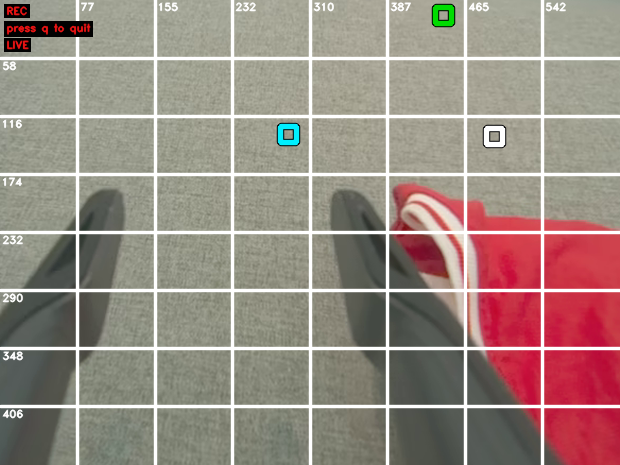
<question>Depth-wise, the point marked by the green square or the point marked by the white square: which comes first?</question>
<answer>the point marked by the white square</answer>
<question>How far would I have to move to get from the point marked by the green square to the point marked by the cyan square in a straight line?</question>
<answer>182 mm</answer>
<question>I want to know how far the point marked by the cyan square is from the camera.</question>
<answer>239 mm</answer>
